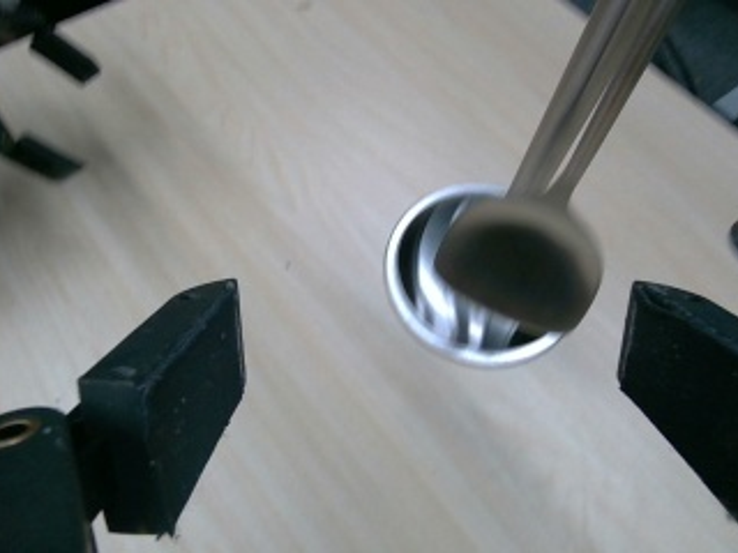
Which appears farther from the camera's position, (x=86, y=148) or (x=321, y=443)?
(x=86, y=148)

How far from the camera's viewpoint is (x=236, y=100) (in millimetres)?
443

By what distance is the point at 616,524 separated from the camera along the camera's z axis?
0.304 metres

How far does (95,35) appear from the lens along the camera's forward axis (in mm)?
476

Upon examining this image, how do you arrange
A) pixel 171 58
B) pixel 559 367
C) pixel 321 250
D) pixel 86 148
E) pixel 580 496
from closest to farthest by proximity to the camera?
pixel 580 496
pixel 559 367
pixel 321 250
pixel 86 148
pixel 171 58

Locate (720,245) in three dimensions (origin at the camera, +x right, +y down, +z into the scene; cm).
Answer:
(28.0, -2.5, 38.5)

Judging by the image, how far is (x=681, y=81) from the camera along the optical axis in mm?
1294

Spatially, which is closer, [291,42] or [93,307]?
[93,307]

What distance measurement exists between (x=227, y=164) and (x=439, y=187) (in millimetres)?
174

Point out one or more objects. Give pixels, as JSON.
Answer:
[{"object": "spoon bowl", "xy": [520, 263]}]

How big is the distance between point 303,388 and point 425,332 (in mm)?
92

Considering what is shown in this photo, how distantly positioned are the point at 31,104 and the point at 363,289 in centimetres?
33.3

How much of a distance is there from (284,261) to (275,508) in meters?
0.168

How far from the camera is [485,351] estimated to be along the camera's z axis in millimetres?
346

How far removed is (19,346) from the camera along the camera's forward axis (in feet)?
1.148

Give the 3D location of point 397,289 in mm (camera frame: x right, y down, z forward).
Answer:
(21, 9, 365)

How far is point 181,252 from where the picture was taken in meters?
0.381

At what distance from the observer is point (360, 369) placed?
0.343 metres
